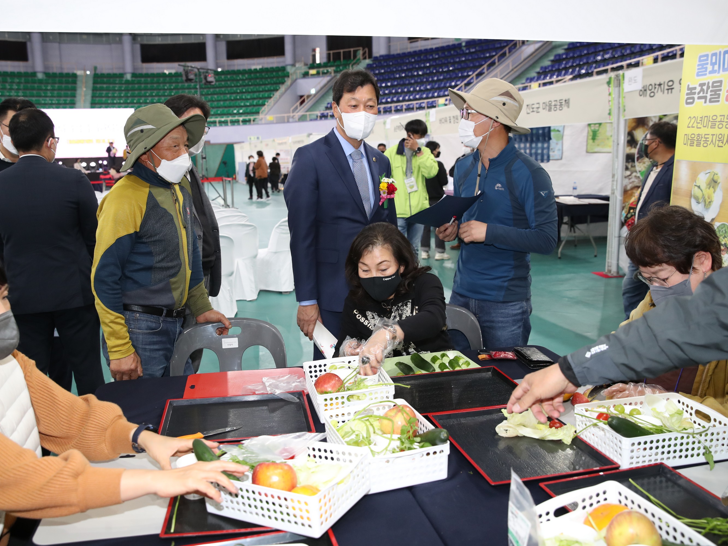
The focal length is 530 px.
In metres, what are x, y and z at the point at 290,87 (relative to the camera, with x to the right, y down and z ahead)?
(-3.36, -8.41, 24.13)

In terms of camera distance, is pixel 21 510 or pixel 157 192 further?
pixel 157 192

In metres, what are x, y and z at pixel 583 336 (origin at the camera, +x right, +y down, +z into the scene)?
(1.70, 0.49, 4.19)

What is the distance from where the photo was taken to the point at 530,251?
7.40 feet

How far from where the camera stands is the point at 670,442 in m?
1.19

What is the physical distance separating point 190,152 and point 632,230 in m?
1.95

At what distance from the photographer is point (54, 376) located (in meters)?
2.83

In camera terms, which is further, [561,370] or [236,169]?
[236,169]

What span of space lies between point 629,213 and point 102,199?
4626mm

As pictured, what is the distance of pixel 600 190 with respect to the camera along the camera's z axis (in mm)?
7709

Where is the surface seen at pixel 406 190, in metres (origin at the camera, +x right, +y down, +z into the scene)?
(0.49, -0.96, 6.22)

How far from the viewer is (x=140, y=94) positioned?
23757 millimetres

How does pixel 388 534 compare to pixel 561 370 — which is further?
pixel 561 370

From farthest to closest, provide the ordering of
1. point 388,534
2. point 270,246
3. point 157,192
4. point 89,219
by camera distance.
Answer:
point 270,246, point 89,219, point 157,192, point 388,534

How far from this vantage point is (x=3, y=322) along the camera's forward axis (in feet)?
3.51

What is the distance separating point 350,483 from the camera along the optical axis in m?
1.02

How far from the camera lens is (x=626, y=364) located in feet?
3.65

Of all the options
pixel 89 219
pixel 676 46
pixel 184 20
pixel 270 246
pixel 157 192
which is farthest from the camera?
pixel 676 46

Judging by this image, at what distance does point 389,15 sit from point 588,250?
24.2 ft

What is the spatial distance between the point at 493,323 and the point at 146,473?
5.48 ft

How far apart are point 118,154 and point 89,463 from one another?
836 inches

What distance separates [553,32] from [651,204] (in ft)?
11.3

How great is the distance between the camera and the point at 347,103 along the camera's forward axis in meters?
2.35
